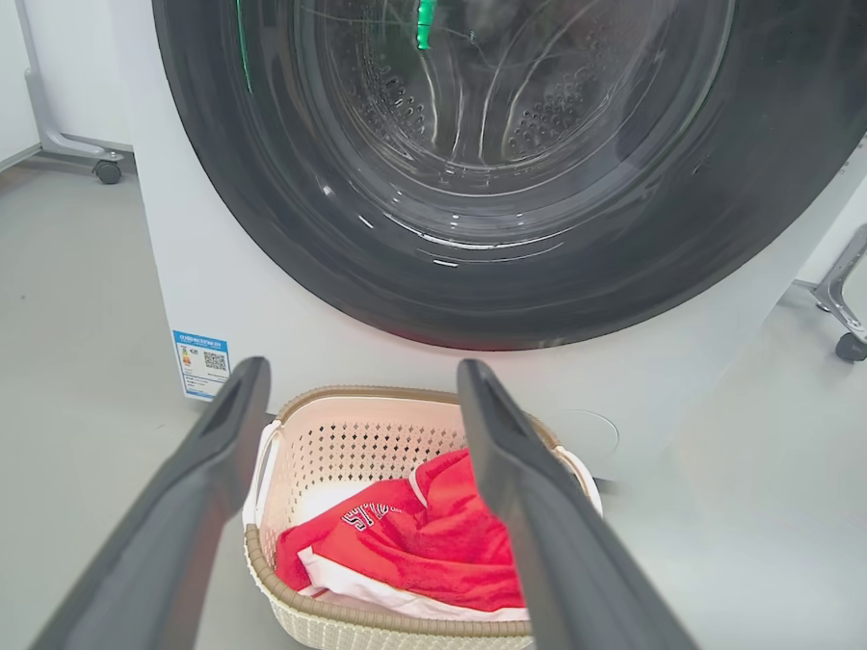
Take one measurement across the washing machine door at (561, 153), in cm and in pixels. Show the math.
Actual size ≈ 39.9 cm
Edges: (196, 153), (851, 153)
Apparent size = 851 − 196 = 655 px
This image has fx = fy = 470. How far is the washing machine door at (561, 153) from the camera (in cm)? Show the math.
Depth = focal length × actual size / apparent size = 470 × 39.9 / 655 = 28.6 cm
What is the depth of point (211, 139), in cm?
31.3
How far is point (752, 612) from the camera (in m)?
0.479
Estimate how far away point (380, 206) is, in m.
0.360
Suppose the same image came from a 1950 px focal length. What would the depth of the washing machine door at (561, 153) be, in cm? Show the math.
Depth = focal length × actual size / apparent size = 1950 × 39.9 / 655 = 118.8 cm
